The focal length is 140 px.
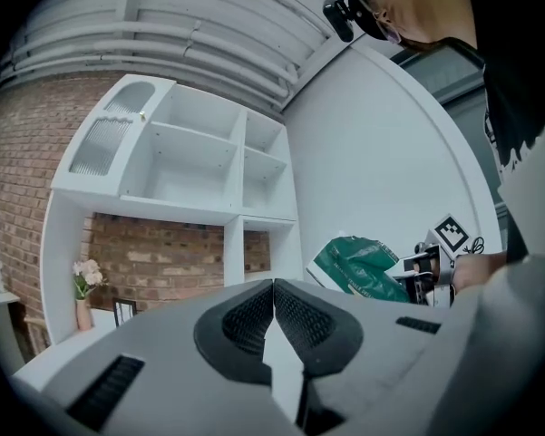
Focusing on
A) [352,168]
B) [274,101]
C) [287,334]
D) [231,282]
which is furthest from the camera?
[274,101]

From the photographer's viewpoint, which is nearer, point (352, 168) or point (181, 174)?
point (181, 174)

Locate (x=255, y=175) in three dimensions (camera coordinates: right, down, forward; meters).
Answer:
(-0.106, -0.260, 0.809)

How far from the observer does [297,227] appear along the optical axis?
0.644 metres

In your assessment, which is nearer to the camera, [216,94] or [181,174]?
[181,174]

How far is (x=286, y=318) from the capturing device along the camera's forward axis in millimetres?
89

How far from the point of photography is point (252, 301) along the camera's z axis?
0.270ft

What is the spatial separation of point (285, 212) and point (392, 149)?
67.9cm

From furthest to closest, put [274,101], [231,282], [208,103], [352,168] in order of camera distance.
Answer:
[274,101], [352,168], [208,103], [231,282]

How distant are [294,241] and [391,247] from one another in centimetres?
48.5

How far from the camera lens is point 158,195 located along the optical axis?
0.532m

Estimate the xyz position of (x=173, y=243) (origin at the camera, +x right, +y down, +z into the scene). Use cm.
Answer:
(-48.2, 12.6, 58.2)

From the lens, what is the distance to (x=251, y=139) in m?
0.868

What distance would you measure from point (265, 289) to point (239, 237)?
396 mm

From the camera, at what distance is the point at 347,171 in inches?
29.94

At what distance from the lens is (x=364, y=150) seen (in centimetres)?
66.7

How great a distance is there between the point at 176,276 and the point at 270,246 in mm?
520

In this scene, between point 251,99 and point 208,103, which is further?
point 251,99

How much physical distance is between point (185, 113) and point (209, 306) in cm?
97.0

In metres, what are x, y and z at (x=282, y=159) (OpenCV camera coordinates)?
(0.054, -0.314, 0.702)

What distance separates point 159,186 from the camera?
540mm

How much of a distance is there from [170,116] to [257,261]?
1.021m

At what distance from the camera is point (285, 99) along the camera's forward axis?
110.4 centimetres
